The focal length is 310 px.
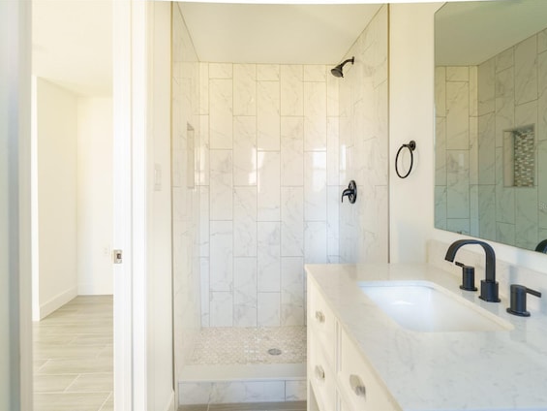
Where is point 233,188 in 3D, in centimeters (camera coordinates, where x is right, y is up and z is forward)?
(-37, 16, 282)

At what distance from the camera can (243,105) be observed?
2.81m

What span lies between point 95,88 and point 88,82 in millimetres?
155

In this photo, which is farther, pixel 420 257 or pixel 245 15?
pixel 245 15

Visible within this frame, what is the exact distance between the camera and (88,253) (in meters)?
3.68

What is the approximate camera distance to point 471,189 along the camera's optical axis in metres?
1.27

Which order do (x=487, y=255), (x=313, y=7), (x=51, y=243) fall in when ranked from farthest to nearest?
(x=51, y=243), (x=313, y=7), (x=487, y=255)

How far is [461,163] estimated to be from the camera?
130cm

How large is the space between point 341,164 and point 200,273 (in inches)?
65.0

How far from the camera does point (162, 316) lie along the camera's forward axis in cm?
166

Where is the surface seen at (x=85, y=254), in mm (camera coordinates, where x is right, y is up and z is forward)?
(-2318, -603, 3680)

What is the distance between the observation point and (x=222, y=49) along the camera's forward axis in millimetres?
2551

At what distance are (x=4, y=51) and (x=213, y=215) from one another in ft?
7.41

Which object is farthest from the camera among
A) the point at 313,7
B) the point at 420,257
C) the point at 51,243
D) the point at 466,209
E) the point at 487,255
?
the point at 51,243

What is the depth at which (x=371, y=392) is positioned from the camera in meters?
0.69

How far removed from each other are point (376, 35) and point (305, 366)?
229cm

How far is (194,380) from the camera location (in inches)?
76.5

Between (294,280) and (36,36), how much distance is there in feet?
9.47

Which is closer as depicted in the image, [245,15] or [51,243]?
[245,15]

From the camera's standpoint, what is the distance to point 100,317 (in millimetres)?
3067

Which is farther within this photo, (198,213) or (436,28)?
(198,213)

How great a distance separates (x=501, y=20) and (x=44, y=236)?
3.93 metres

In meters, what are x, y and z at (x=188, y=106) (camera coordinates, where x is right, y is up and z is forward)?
(-0.65, 0.75, 2.28)
